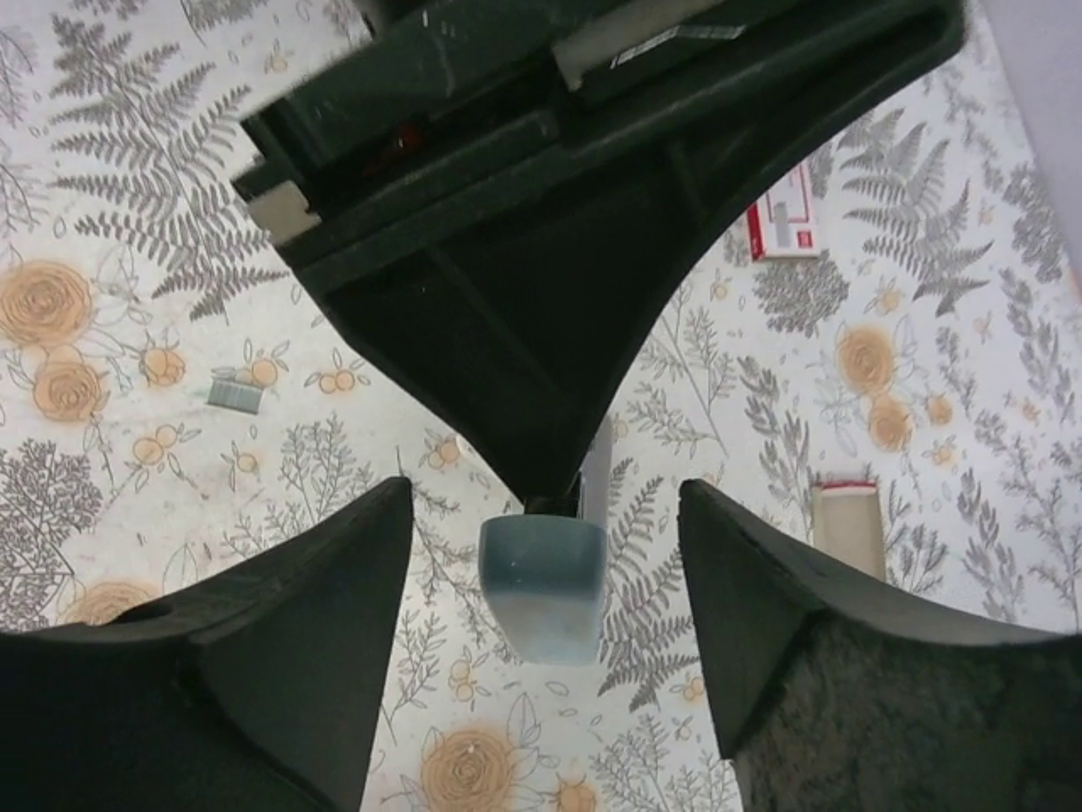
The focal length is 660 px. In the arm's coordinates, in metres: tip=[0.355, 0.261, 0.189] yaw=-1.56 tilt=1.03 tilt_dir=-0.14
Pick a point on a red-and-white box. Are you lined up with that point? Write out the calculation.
Red-and-white box: at (783, 227)
Where the gripper would land if lowered vertically: (538, 496)
Error right in the picture ≈ 0.179 m
Error up in the picture ≈ 0.154 m
Picture right, in the arm's axes = (cos(yaw), sin(yaw)) = (cos(-1.56), sin(-1.56)) = (0.011, -1.000)
Picture up, in the arm's axes = (-sin(yaw), cos(yaw)) = (1.000, 0.011)
Move = error right · picture right + error up · picture up = 0.179 · (0.011, -1.000) + 0.154 · (1.000, 0.011) = (0.156, -0.177) m
Target = tip + move = (0.355, 0.261) + (0.156, -0.177) = (0.511, 0.084) m
Length of the move = √(0.156² + (-0.177)²) = 0.236 m
Lined up (within 0.02 m)? 0.236 ≥ 0.02, so no
